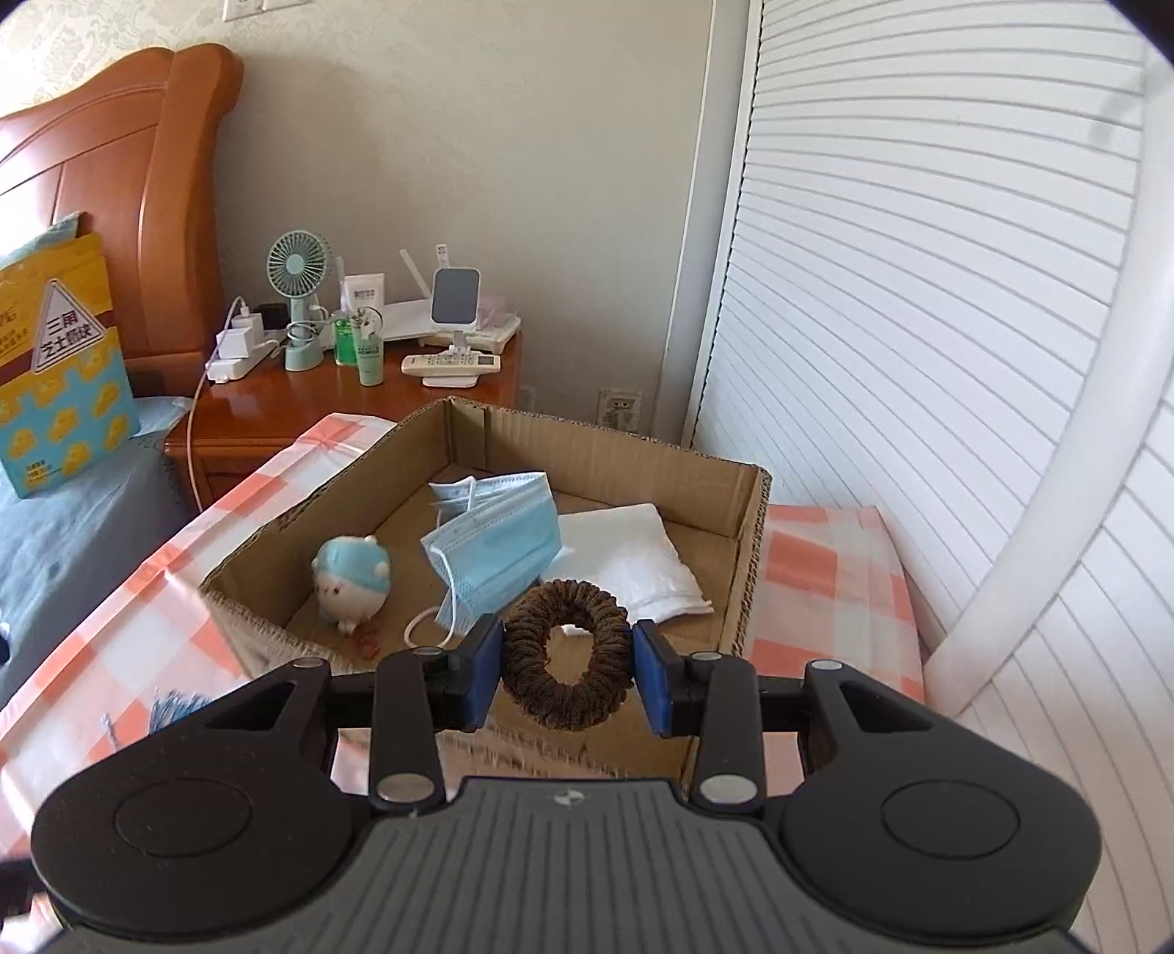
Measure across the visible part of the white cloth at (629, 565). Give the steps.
Physical size ~ 9.0 cm
Edges: (542, 577), (680, 559)
Size in the image = sqrt((680 - 542)**2 + (577 - 559)**2) = 139 px
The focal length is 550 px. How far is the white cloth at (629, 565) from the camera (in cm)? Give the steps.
Distance from the camera = focal length * physical size / size in the image = 550 * 9.0 / 139 = 35.6 cm
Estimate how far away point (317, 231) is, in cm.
80.4
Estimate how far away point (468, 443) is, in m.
0.427
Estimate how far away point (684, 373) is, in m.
0.998
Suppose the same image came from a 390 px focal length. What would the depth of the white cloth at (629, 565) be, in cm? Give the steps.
Distance from the camera = focal length * physical size / size in the image = 390 * 9.0 / 139 = 25.3 cm
